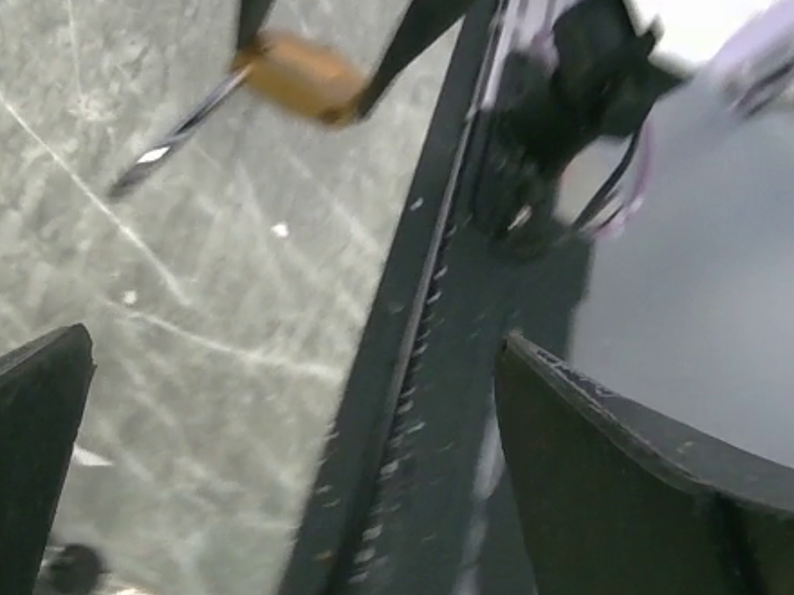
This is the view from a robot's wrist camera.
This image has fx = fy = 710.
The approach depth from the fingertips to the brass padlock at pixel 298,73 is about 175 mm.
